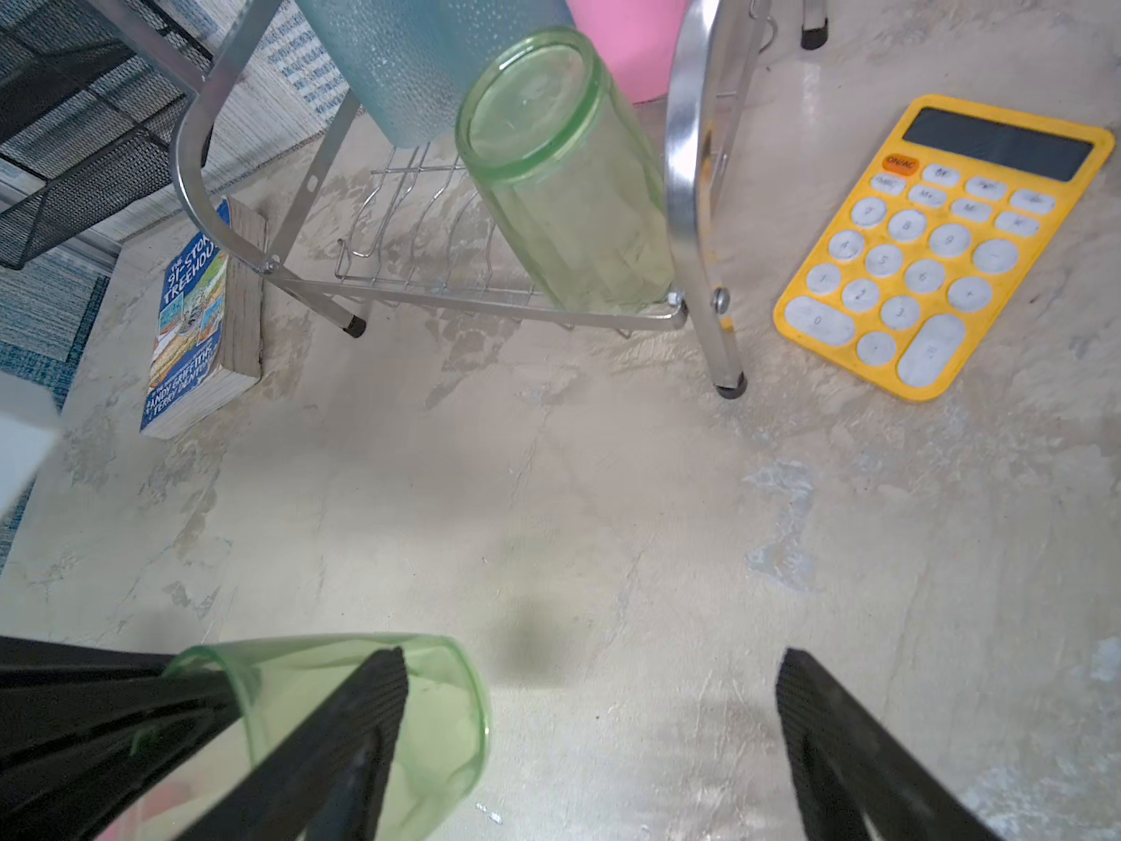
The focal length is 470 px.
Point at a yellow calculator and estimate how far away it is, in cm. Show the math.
Pixel: (973, 182)
Edge pixels: (846, 367), (1021, 113)
Size in the image = √((1021 − 846)² + (367 − 113)²) = 308 px
Real size ≈ 14.2 cm
Distance from the camera = focal length × real size / size in the image = 470 × 14.2 / 308 = 21.7 cm
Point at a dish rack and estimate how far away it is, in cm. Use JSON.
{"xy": [422, 249], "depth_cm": 39.8}
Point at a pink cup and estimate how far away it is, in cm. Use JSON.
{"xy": [632, 30], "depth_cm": 24.2}
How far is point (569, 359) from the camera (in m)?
0.31
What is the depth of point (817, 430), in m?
0.24
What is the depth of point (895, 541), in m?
0.21
